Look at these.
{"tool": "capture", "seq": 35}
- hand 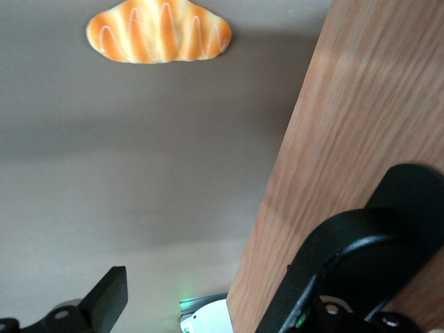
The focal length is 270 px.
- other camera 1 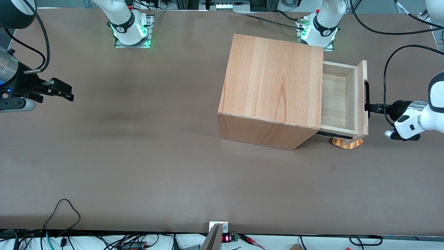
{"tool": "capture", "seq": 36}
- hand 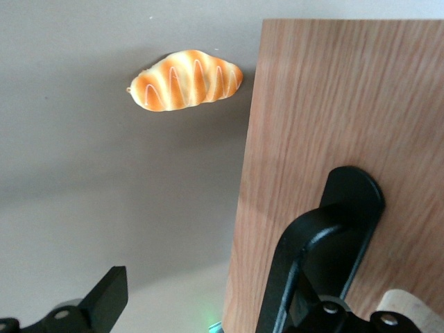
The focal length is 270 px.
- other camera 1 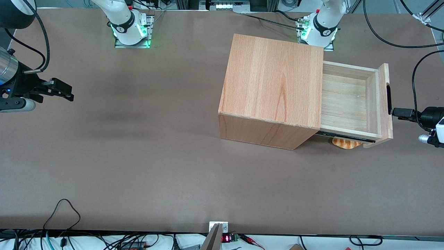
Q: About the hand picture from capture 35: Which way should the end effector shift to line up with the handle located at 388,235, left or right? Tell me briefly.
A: Right.
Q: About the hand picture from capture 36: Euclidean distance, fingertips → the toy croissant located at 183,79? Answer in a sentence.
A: Distance is 200 mm.
